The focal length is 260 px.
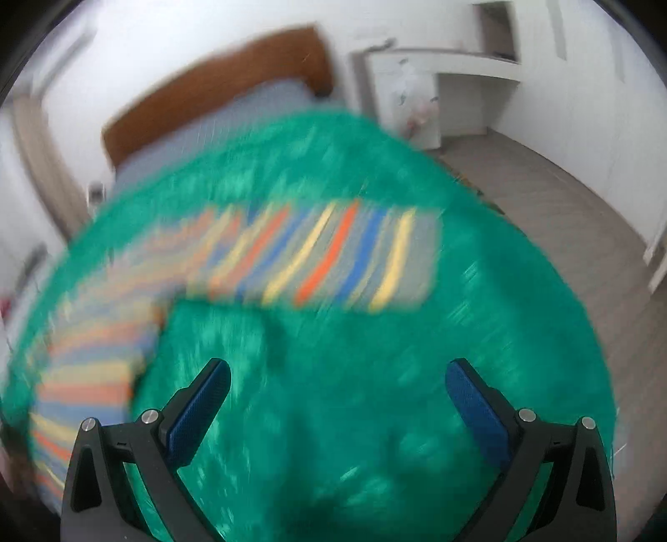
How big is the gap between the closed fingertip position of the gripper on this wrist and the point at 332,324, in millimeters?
43

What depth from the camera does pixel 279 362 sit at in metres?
0.16

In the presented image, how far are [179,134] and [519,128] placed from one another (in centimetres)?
239.1

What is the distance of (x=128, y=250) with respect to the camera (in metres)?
0.36

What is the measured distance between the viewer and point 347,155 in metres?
0.36

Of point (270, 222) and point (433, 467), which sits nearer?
point (433, 467)

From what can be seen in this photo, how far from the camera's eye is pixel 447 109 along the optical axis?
1561mm

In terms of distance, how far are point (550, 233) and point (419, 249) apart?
1204 mm

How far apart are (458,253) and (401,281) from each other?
0.05m

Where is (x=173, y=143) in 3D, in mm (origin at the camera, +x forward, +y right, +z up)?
(1147, -991, 865)

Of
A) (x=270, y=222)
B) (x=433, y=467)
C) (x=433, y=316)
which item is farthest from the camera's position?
(x=270, y=222)

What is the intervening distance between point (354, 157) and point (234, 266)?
24.2cm

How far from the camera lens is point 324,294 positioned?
187 millimetres

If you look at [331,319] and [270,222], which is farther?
[270,222]

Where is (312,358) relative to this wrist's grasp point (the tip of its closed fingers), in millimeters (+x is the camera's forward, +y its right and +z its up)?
(29, -16, -10)

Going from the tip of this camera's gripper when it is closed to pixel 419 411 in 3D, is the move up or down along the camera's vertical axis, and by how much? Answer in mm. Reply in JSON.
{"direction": "down", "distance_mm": 32}

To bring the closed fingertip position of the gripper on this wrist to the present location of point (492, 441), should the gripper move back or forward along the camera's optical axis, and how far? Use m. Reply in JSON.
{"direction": "back", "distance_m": 0.073}

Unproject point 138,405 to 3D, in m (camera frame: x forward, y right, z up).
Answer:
(0.150, -0.167, -0.101)

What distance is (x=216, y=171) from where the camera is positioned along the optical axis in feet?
1.67

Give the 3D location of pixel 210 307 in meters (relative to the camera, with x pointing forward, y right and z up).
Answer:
(0.211, -0.114, -0.020)

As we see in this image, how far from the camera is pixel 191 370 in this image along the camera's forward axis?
6.66 inches

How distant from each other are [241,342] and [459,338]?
0.15 metres

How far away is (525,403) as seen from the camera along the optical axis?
0.10 meters

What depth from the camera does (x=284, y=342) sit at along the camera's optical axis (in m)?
0.17

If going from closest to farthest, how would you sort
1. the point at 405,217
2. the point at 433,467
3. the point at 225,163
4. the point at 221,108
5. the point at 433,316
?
the point at 433,467, the point at 433,316, the point at 405,217, the point at 225,163, the point at 221,108

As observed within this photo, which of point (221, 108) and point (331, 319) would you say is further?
point (221, 108)

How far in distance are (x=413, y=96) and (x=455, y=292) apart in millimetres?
1473
